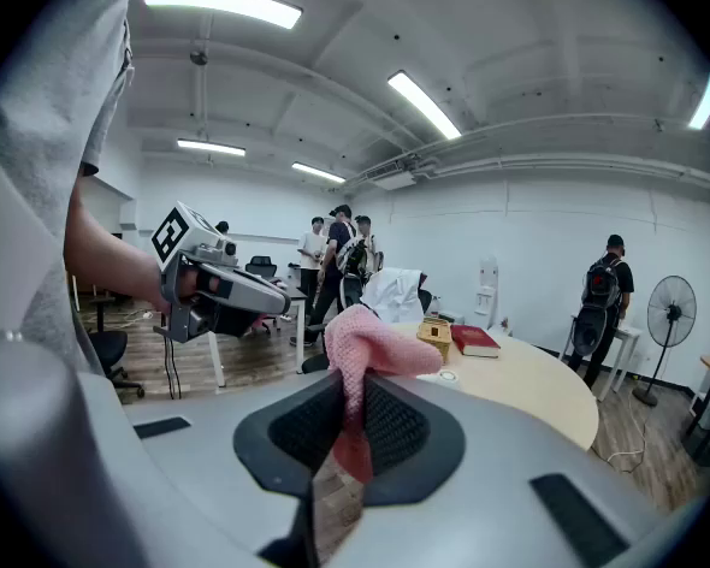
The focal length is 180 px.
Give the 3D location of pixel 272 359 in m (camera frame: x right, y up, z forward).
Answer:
(-0.875, -0.799, 1.765)

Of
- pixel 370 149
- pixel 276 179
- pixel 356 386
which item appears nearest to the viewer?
pixel 356 386

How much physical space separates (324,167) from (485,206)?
3472 millimetres

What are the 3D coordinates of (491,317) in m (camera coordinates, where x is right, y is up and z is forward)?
(2.209, -0.547, 2.510)

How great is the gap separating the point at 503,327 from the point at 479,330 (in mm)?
2157

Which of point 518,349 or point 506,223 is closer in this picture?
point 518,349

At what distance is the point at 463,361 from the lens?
635 millimetres

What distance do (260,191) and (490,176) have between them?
485.6 cm

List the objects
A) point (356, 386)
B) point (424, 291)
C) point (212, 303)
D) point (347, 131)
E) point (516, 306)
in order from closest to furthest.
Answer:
point (356, 386) → point (212, 303) → point (424, 291) → point (516, 306) → point (347, 131)

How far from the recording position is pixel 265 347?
1.980 m

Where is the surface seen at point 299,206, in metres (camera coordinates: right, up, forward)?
(-1.484, 2.047, 4.475)

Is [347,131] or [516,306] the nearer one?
[516,306]

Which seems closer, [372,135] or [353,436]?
[353,436]

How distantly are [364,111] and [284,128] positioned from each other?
1.539 metres

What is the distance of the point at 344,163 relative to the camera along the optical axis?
3.888 m

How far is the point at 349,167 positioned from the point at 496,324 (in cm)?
455.9

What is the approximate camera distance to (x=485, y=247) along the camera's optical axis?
2673mm

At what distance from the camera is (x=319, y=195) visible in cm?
475.9

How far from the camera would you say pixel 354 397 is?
0.317 feet

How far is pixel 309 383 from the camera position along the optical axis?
8.4 cm

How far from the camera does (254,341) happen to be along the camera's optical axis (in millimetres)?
2058

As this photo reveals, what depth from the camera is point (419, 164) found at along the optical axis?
305.9 cm

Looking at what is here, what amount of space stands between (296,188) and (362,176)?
174.9cm
